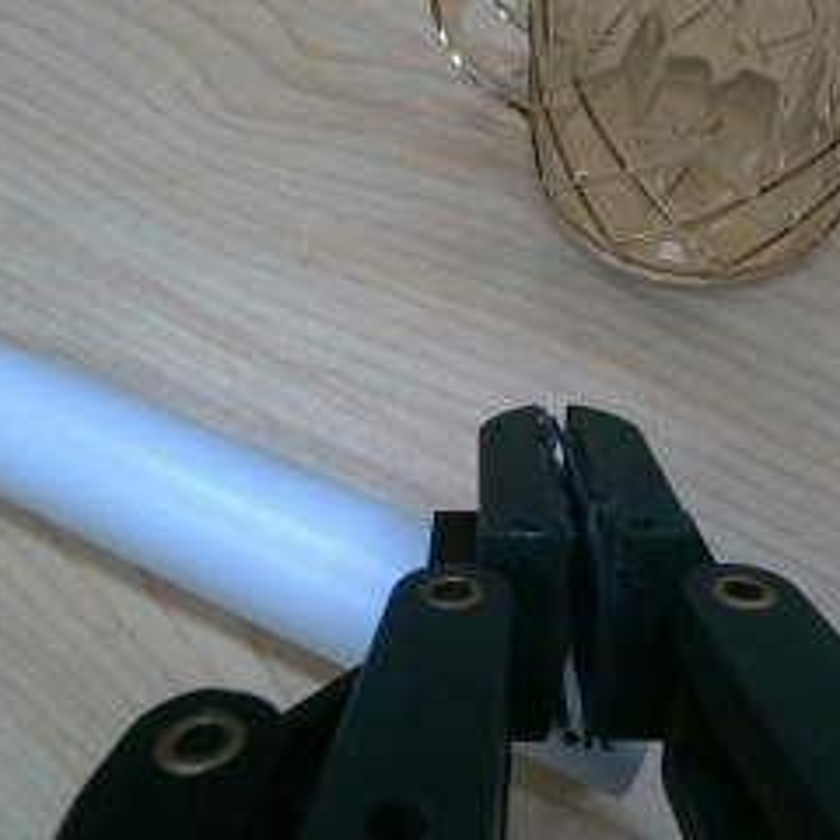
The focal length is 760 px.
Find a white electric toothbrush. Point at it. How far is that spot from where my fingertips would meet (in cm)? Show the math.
Where the fingertips would meet: pixel (548, 464), depth ≈ 11.2 cm
White electric toothbrush: pixel (99, 463), depth ≈ 12.5 cm
Ahead = object depth − fingertip depth = 12.5 − 11.2 = 1.3 cm
Right of the fingertips ≈ -7.3 cm
Down from the fingertips ≈ 0.1 cm
Straight-line distance = √(ahead² + right² + down²) = √(1.3² + (-7.3)² + 0.1²) = 7.4 cm
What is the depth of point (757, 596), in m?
0.070
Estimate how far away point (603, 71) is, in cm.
12.2
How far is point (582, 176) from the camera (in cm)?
14.5
